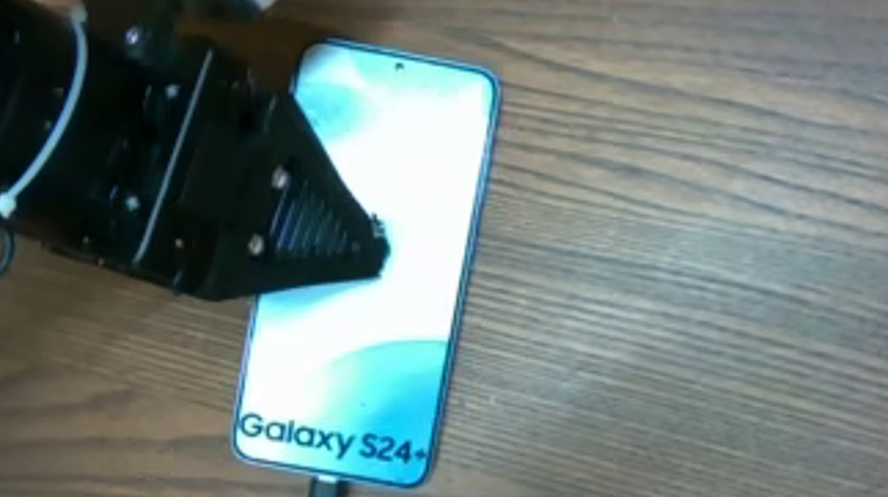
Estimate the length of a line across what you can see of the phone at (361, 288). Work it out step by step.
True size ~ 16.3 cm
Opposite edges: (328, 476), (404, 52)
Apparent size = sqrt((404 - 328)**2 + (476 - 52)**2) = 431 px
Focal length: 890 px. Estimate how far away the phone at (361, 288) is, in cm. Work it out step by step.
Distance from the camera = focal length * true size / apparent size = 890 * 16.3 / 431 = 33.7 cm
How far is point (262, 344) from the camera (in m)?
0.345
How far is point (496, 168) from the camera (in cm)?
33.5
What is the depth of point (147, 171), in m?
0.242
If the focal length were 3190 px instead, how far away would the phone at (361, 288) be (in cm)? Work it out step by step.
Distance from the camera = focal length * true size / apparent size = 3190 * 16.3 / 431 = 120.6 cm
